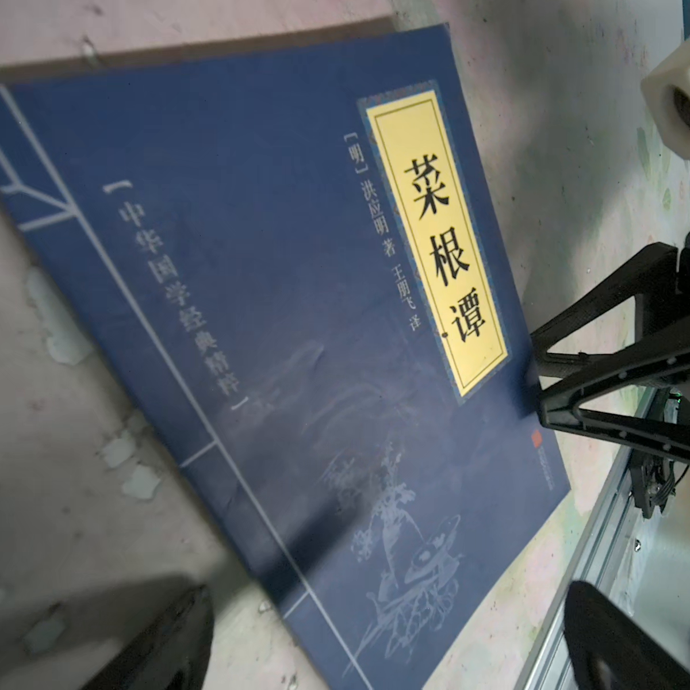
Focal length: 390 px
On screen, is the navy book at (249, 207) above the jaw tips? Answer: yes
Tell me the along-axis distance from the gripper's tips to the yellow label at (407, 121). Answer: 82 mm
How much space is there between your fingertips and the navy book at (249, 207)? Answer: 95 mm
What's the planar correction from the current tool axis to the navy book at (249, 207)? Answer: 32 mm left / 80 mm up
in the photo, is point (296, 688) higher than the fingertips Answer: no
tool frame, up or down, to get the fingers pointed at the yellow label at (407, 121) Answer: up
